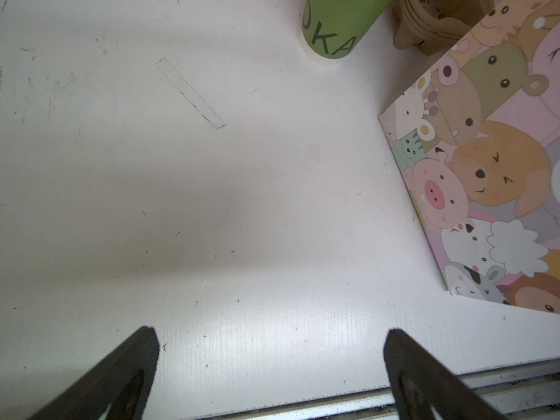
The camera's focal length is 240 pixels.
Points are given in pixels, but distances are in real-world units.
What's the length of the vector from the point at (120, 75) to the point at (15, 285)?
About 7.8 inches.

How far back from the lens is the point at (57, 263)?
About 7.7 inches.

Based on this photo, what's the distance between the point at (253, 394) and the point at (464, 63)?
About 12.5 inches.

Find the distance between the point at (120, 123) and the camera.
About 8.7 inches.

